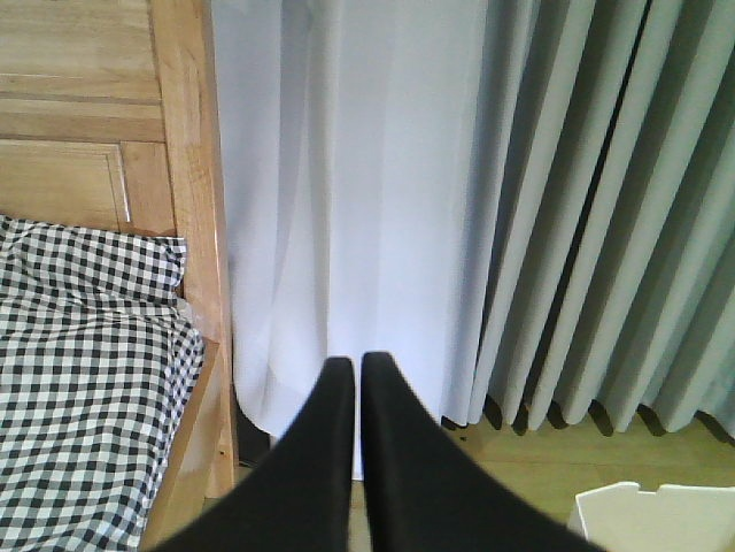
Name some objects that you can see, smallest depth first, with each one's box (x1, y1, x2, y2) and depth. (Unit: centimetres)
black white checkered bedding: [0, 215, 203, 551], 69.7 cm
wooden bed frame: [0, 0, 237, 547], 78.0 cm
white sheer curtain: [214, 0, 735, 436], 106.9 cm

